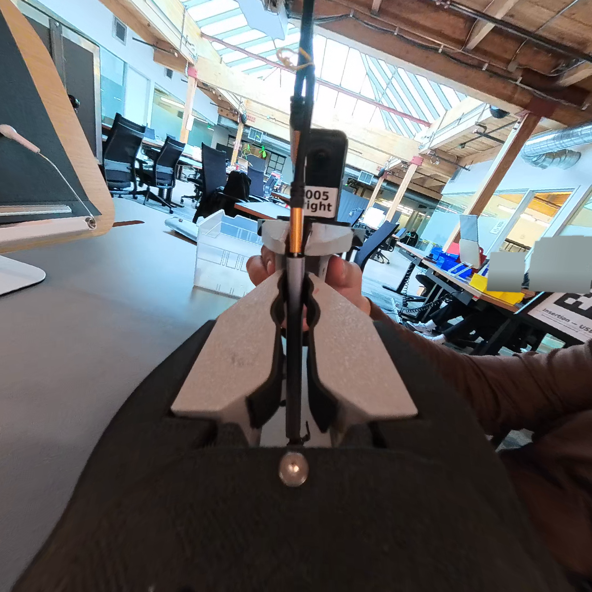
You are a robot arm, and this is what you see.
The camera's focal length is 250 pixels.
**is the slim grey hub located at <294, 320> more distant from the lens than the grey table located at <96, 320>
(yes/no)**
no

